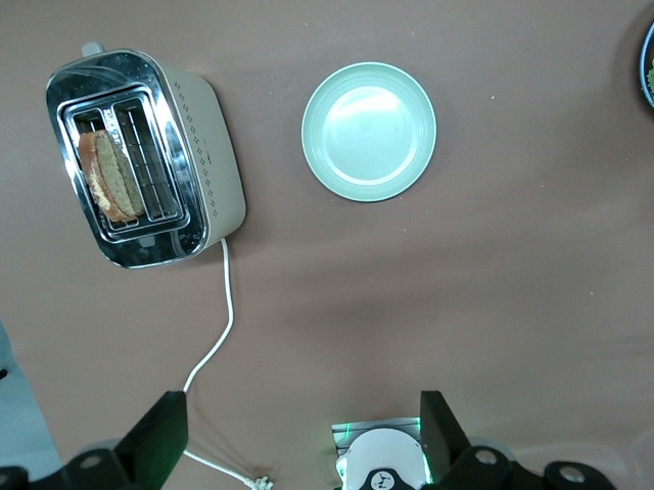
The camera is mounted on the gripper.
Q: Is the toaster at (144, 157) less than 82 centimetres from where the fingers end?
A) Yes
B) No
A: A
